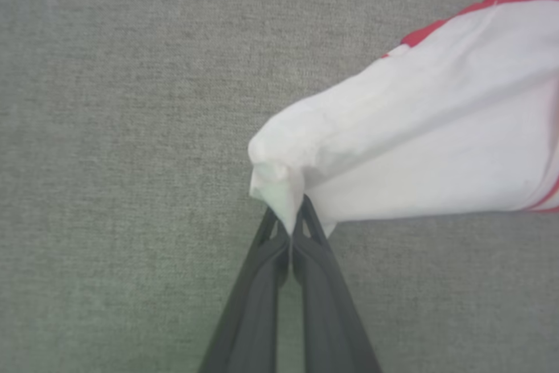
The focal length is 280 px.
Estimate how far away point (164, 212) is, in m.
0.112
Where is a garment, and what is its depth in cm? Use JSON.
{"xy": [500, 118], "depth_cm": 10.5}
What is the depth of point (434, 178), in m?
0.106
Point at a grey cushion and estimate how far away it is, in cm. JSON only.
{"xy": [113, 84], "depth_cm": 11.9}
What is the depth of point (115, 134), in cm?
11.5
